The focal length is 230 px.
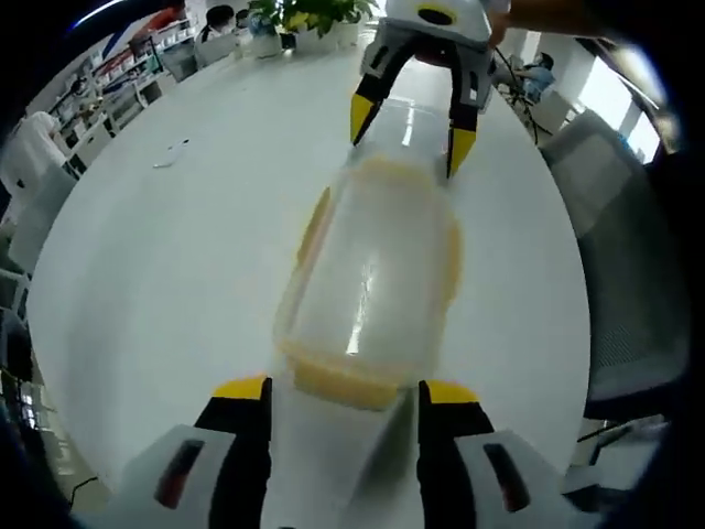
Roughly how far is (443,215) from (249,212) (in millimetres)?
178

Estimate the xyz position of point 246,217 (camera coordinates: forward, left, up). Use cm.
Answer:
(19.3, 9.3, 5.1)

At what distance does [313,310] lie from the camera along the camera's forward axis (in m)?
0.160

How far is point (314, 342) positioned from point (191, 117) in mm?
492

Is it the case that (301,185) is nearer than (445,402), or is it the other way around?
(445,402)

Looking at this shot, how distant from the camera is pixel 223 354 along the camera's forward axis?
0.145 metres

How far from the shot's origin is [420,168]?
22.3 cm

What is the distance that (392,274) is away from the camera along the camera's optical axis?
0.562ft

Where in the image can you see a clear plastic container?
[369, 276]

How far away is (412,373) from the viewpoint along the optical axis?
0.466 ft

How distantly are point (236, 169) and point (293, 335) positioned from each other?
0.644ft

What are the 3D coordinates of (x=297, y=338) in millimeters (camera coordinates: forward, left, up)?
(151, 34, -44)

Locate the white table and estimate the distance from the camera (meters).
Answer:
[165,276], 0.169 meters

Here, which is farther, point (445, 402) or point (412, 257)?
point (412, 257)

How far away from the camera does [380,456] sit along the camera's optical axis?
0.118m

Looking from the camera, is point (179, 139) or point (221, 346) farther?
point (179, 139)

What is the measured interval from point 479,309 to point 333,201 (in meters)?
0.153

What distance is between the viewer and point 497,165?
0.780 feet

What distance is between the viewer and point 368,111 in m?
0.165
